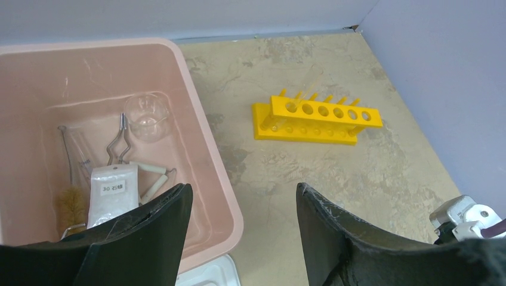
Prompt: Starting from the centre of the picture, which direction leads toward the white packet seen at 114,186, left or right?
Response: left

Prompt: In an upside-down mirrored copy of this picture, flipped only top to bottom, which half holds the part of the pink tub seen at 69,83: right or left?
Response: left

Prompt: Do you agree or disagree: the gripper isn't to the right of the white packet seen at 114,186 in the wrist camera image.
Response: disagree

